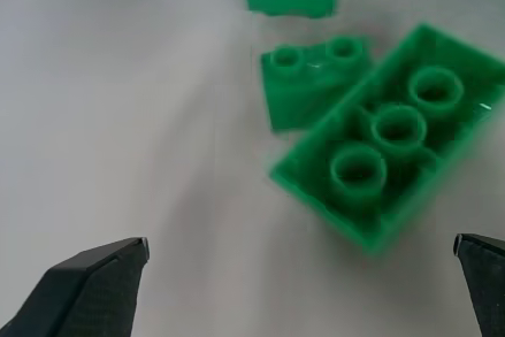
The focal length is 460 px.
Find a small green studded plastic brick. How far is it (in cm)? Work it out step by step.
Position in the image: (379, 155)
Opposite edges: (353, 87), (448, 170)
Apparent size = sqrt((448 - 353)^2 + (170 - 87)^2) = 126 px
Physical size ≈ 3.2 cm
Depth = focal length * physical size / apparent size = 460 * 3.2 / 126 = 11.7 cm
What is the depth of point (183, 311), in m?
0.12
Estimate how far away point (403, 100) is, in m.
0.12
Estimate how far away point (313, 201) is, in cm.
10.8
